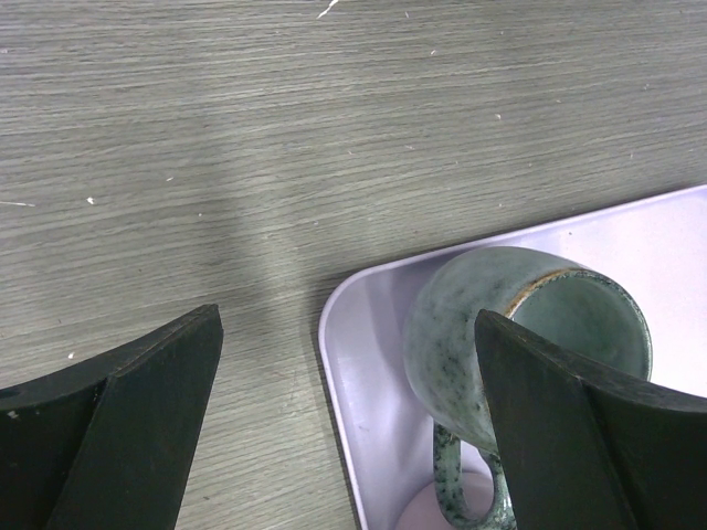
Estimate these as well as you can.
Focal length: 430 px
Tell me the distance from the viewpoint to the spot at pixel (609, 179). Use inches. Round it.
roughly 11 in
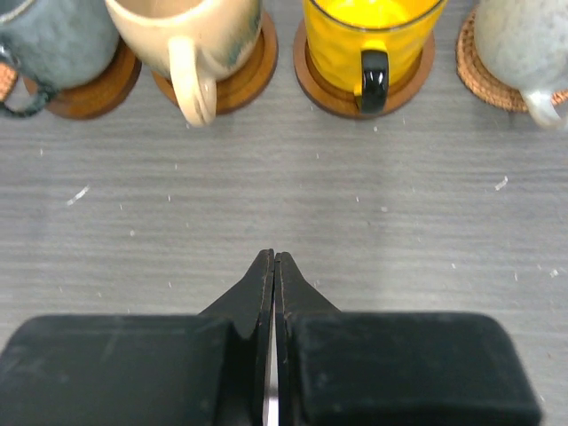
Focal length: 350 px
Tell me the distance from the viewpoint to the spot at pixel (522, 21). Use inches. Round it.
roughly 8 in
